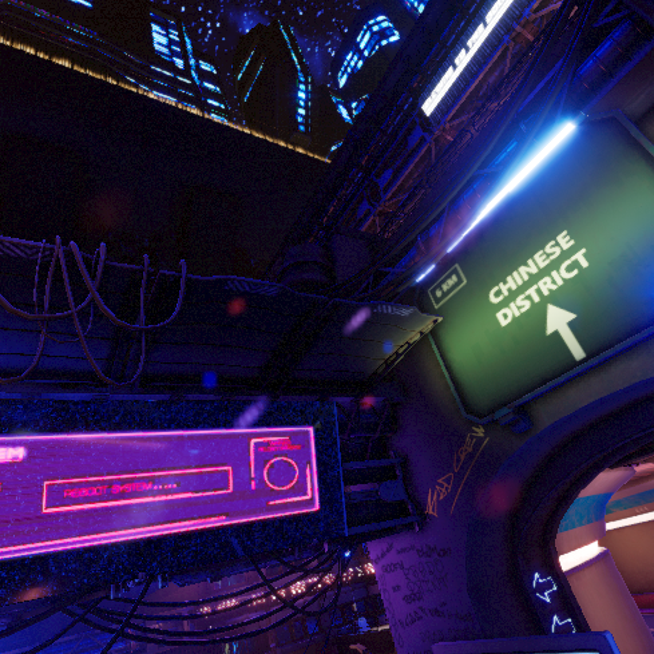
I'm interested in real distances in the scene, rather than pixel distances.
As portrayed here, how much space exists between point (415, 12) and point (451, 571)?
3666 inches

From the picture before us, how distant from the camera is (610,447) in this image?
1321 cm

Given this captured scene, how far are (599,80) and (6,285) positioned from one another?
15755 mm

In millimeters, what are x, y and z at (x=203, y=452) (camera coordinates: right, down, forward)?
(-3431, 3528, 11497)

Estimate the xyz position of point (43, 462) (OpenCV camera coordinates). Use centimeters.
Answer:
(-655, 314, 940)

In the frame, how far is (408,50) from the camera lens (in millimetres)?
38224

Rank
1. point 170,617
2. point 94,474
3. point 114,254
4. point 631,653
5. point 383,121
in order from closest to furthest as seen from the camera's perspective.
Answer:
point 94,474, point 170,617, point 631,653, point 383,121, point 114,254

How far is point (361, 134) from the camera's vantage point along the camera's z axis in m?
43.7

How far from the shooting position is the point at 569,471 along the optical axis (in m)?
14.1

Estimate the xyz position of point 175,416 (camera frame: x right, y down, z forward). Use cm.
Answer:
(-415, 249, 1138)

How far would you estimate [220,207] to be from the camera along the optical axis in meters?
74.2

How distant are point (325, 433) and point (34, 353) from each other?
8.49 meters

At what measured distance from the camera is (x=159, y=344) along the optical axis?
1063 centimetres

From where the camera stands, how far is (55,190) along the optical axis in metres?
60.9

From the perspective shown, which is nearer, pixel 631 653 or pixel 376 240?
pixel 631 653

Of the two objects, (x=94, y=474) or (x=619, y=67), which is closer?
(x=94, y=474)

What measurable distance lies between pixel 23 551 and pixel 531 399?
1319cm

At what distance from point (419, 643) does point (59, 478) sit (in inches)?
542

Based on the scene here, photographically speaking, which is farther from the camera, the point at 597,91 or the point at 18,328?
the point at 597,91

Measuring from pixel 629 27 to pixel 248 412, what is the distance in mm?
14704

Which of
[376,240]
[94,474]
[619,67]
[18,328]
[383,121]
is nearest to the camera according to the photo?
[18,328]

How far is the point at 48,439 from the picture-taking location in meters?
9.59

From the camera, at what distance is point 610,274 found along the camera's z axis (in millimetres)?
10927
